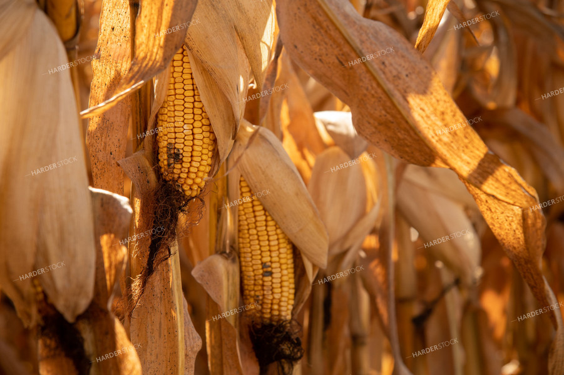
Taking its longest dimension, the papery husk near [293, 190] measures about 15.6 cm.
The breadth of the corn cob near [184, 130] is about 4.6 cm.
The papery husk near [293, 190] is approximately 6.8 cm in width.
